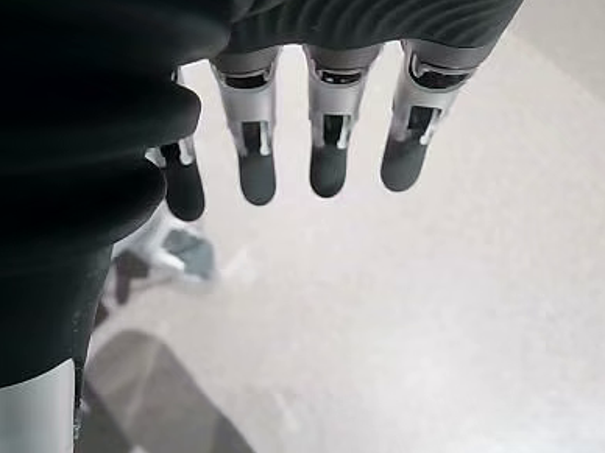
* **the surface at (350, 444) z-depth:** 560mm
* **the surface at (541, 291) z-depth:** 601mm
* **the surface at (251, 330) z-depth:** 623mm
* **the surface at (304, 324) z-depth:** 619mm
